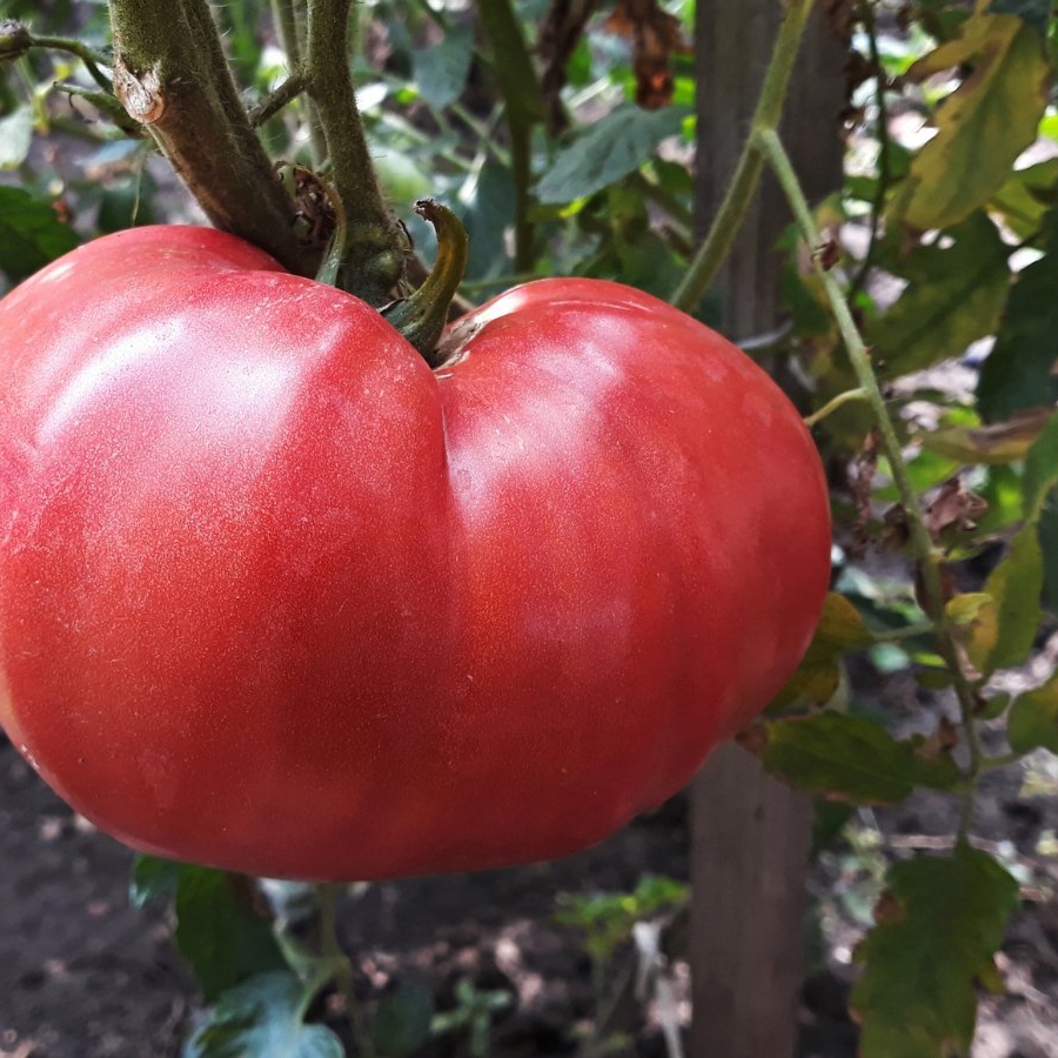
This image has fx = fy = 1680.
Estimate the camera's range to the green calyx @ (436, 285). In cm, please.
23.8cm
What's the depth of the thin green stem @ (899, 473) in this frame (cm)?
25.8cm
